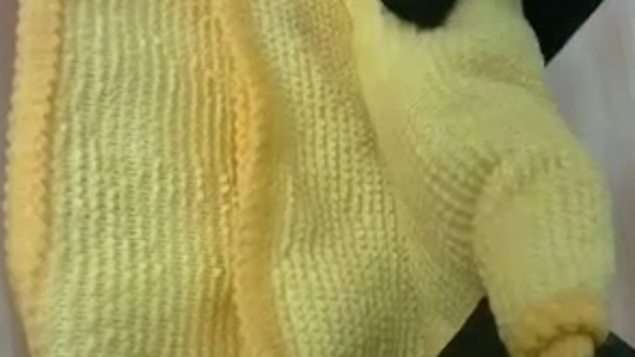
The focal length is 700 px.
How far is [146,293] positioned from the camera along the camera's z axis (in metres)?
0.098

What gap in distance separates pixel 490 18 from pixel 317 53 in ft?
0.104

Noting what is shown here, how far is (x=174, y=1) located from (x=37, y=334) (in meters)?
0.054

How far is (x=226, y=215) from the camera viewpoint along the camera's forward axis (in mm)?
108

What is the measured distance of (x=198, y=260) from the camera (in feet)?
0.338

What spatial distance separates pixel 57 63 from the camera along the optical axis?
0.103 m

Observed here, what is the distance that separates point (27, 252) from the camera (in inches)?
3.68

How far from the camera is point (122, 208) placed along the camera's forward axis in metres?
0.101

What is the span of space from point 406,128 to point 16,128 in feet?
0.168

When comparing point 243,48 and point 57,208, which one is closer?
point 57,208

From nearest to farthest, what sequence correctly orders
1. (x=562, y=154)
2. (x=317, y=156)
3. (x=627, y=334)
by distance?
(x=562, y=154) → (x=317, y=156) → (x=627, y=334)

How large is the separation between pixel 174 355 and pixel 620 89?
15.4cm

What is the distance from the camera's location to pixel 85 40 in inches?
4.19

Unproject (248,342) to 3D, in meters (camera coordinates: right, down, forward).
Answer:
(-0.009, 0.023, 0.102)

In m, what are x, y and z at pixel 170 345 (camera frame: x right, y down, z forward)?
(-0.019, 0.022, 0.098)

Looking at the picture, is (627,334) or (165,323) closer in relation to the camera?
(165,323)

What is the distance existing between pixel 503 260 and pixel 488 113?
23 mm

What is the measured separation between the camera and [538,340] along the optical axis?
80 millimetres

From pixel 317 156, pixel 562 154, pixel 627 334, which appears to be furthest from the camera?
pixel 627 334

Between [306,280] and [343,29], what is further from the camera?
[343,29]

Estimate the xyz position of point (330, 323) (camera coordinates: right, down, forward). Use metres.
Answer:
(0.002, 0.022, 0.105)

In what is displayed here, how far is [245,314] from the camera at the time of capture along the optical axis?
103 millimetres
